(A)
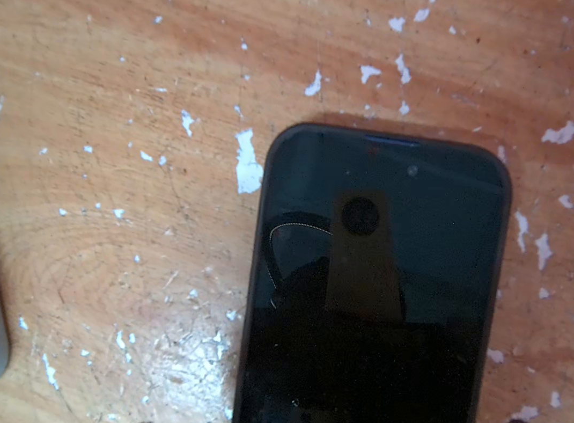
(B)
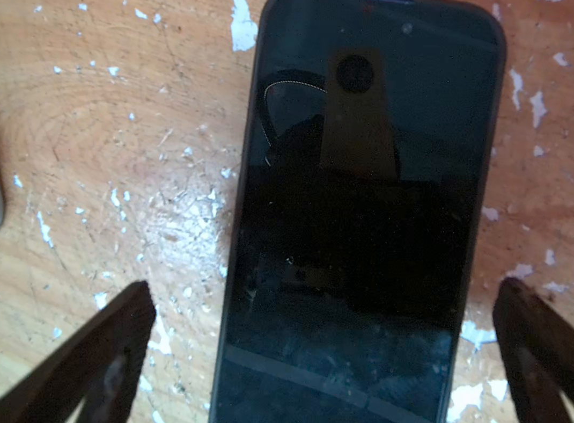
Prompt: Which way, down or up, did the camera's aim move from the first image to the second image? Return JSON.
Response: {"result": "down"}

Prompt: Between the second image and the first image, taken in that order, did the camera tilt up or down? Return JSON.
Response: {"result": "up"}

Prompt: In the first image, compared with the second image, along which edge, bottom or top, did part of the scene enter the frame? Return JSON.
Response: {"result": "top"}

